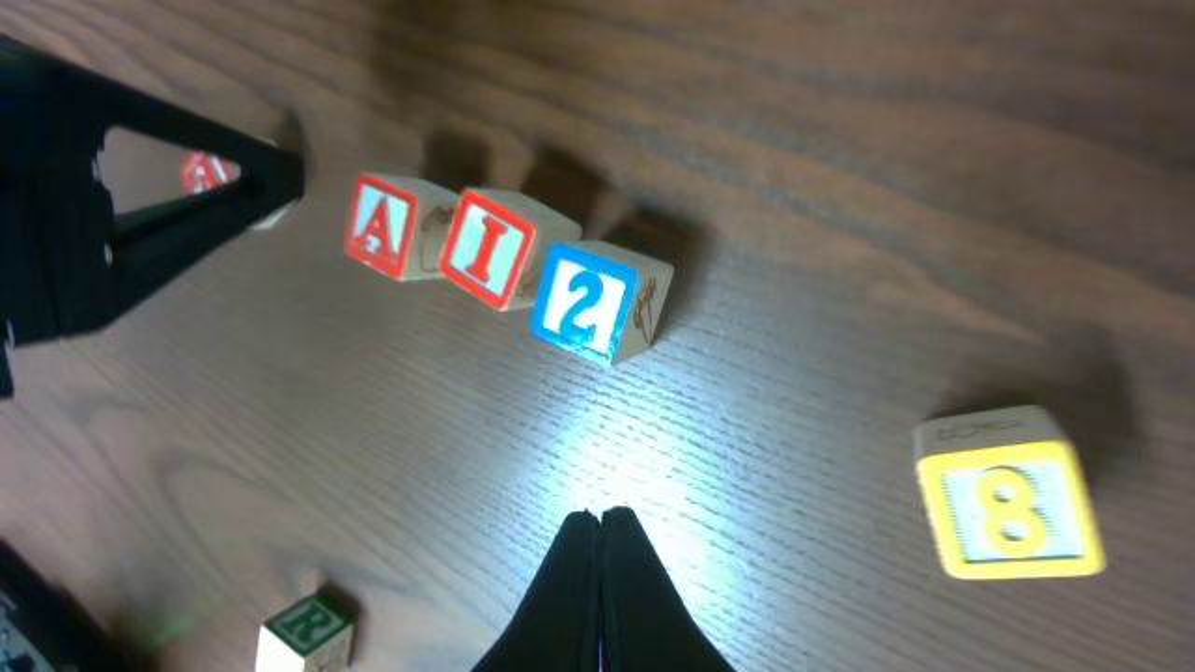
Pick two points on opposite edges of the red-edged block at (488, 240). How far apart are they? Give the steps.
Real size ≈ 3.2 cm
Endpoints: (454, 221), (541, 269)
Size in pixels = sqrt((541 - 454)^2 + (269 - 221)^2) = 99 px
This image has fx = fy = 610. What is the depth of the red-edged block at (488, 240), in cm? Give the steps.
Distance from the camera = focal length * real size / size in pixels = 610 * 3.2 / 99 = 19.7 cm
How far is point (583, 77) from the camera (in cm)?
19.8
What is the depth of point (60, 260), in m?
0.143
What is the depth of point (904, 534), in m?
0.173
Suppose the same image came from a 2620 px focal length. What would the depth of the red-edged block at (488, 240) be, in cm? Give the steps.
Distance from the camera = focal length * real size / size in pixels = 2620 * 3.2 / 99 = 84.7 cm
